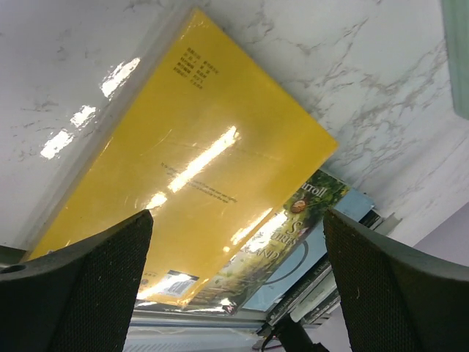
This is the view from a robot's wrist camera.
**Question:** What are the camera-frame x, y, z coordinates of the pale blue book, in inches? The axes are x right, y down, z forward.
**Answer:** 5.3, 1.3, 13.0

